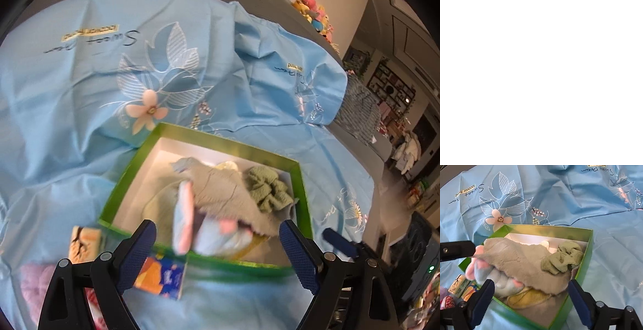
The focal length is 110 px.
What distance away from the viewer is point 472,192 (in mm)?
321

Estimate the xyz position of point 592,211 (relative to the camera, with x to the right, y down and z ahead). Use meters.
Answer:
(0.211, -0.147, 0.415)

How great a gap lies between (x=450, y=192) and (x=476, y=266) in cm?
39.9

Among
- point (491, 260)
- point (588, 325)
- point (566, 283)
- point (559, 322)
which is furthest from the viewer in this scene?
point (566, 283)

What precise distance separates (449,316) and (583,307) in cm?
10.2

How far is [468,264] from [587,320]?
11.78 inches

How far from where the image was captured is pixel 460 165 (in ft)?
1.18

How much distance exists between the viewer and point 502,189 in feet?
1.07

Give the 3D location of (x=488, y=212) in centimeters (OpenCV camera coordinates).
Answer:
(-17.3, -11.9, 33.6)

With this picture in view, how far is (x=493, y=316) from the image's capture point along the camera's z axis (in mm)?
184

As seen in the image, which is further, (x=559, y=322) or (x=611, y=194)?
(x=611, y=194)

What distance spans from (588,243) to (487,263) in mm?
169

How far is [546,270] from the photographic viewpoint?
204 millimetres

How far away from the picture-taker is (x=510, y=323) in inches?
6.56

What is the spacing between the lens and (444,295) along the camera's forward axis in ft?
0.73

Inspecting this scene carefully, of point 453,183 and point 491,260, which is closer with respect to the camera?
point 491,260

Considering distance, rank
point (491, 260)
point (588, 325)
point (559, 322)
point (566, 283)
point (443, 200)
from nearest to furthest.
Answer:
point (588, 325) < point (559, 322) < point (491, 260) < point (566, 283) < point (443, 200)

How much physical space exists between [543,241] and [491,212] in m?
0.20

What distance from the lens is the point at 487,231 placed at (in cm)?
35.9

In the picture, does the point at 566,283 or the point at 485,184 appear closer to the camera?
the point at 566,283

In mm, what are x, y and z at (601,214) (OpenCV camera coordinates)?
(252, -135, 413)

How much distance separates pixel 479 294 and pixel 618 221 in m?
0.47

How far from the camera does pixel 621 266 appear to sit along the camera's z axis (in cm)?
21.7
